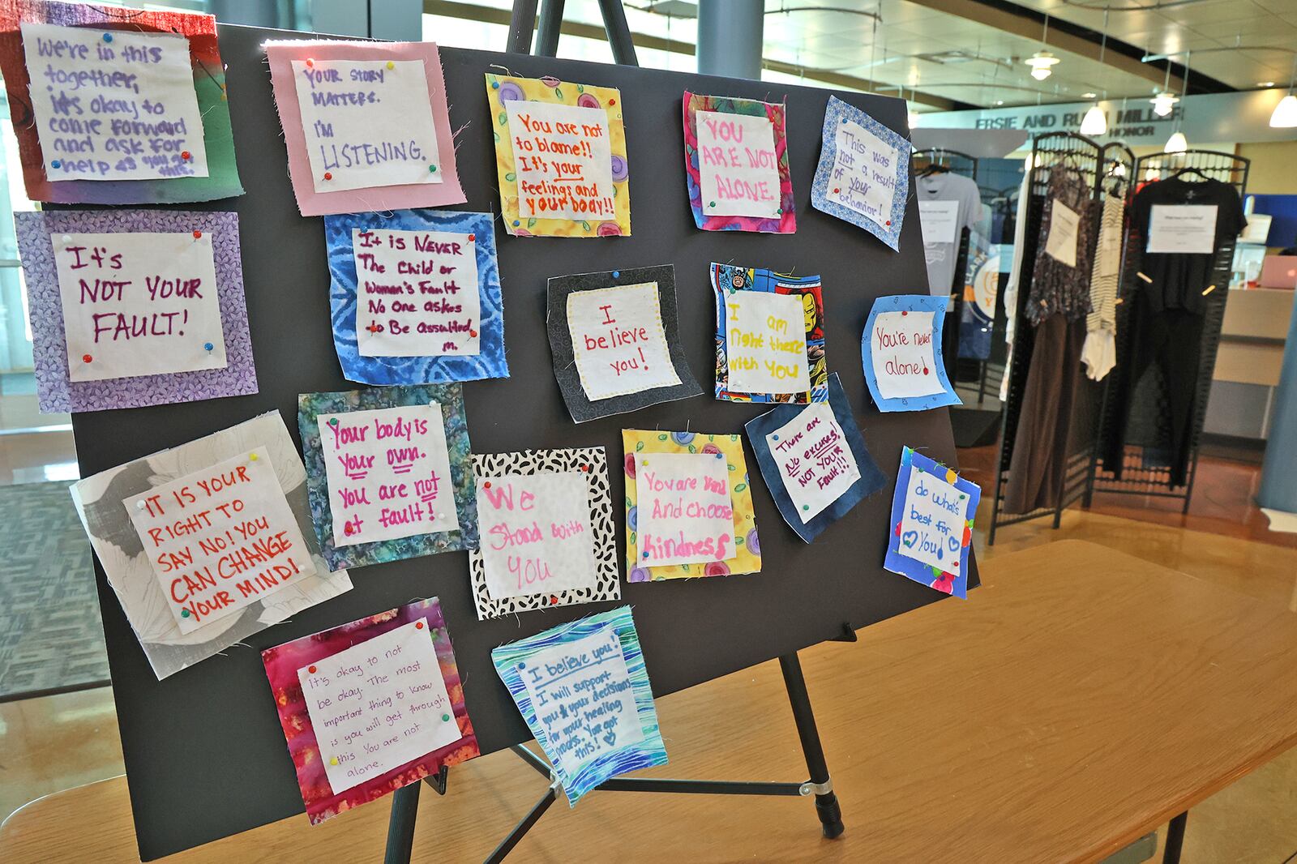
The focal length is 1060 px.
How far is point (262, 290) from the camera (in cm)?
94.9
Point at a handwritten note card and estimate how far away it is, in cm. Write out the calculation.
Pixel: (220, 539)
Opposite edges: (152, 565), (292, 511)
Size in the image = sqrt((292 - 152)^2 + (565 - 511)^2) = 150 px
Actual size: about 13.2 cm
Distance = focal length * actual size / size in the image = 1060 * 13.2 / 150 = 93.3 cm
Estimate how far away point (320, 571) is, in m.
0.969
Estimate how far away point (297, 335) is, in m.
0.964
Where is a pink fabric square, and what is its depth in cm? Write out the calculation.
Pixel: (297, 136)
Opposite edges: (276, 43), (438, 204)
Size in the image = sqrt((438 - 276)^2 + (204 - 43)^2) = 228 px
Actual size: about 21.0 cm
Distance = focal length * actual size / size in the image = 1060 * 21.0 / 228 = 97.6 cm
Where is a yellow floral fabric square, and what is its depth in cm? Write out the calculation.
Pixel: (559, 159)
Opposite edges: (524, 78), (594, 237)
Size in the image = sqrt((594 - 524)^2 + (237 - 78)^2) = 174 px
Actual size: about 17.9 cm
Distance = focal length * actual size / size in the image = 1060 * 17.9 / 174 = 109.0 cm
